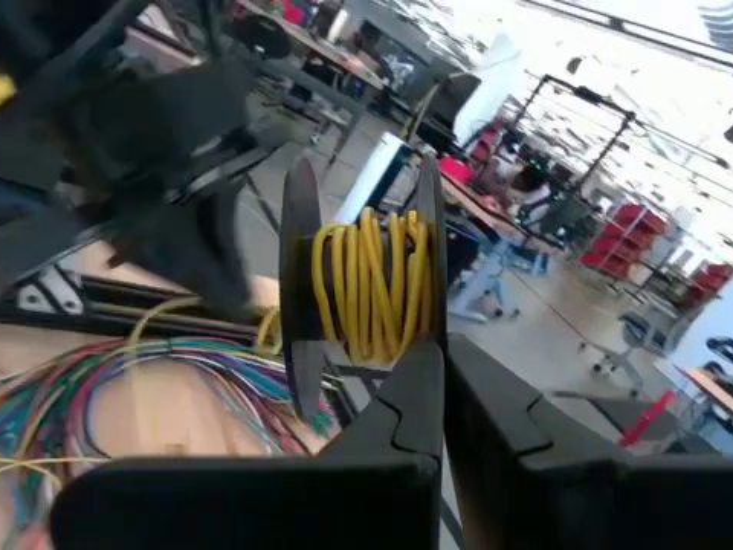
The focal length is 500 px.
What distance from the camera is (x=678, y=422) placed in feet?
8.80

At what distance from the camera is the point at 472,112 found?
388.4 cm

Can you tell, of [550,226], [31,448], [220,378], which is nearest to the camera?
[31,448]

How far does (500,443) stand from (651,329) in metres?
4.86

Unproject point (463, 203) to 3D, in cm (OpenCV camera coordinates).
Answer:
(63.0, -46.0, 316.7)

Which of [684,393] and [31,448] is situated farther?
[684,393]

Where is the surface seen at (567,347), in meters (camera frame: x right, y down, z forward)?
(1.695, 0.610, 4.081)

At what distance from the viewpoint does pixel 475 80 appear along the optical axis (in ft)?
12.59

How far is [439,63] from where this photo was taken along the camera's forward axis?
4349mm

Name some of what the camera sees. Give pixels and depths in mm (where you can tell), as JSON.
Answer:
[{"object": "small coil", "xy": [370, 283], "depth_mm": 122}, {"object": "yellow coil", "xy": [393, 344]}]

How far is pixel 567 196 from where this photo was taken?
3.25 m

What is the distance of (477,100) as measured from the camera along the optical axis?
3863mm

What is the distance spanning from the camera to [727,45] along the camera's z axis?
136.02 inches

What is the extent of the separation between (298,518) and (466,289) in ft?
11.79

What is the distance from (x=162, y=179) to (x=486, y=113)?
13.067 feet

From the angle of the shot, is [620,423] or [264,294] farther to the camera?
[620,423]

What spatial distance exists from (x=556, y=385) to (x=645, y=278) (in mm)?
1867

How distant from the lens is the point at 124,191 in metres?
0.24
